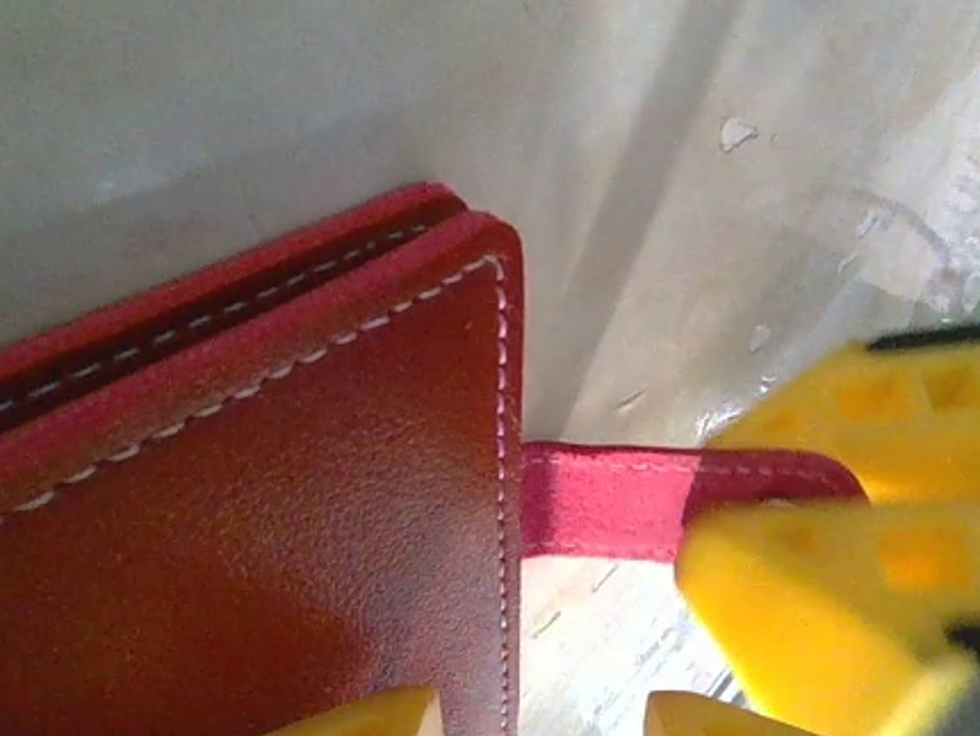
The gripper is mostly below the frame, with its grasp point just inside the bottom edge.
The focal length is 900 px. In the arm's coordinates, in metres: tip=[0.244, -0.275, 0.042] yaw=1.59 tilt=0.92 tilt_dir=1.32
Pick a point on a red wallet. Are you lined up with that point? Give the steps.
Red wallet: pixel (208, 513)
Where the gripper would land if lowered straight down: (431, 654)
Gap right in the image ≈ -0.020 m
Gap up in the image ≈ 0.038 m
Image right, in the arm's axes = (cos(yaw), sin(yaw)) = (cos(1.59), sin(1.59)) = (-0.019, 1.000)
Image up, in the arm's axes = (-sin(yaw), cos(yaw)) = (-1.000, -0.019)
Move = gap right × image right + gap up × image up = -0.020 × (-0.019, 1.000) + 0.038 × (-1.000, -0.019) = (-0.038, -0.021) m
Target = tip + move = (0.244, -0.275) + (-0.038, -0.021) = (0.206, -0.296) m
Length of the move = √((-0.038)² + (-0.021)²) = 0.043 m
Lined up (within 0.02 m)? 0.043 ≥ 0.02, so no
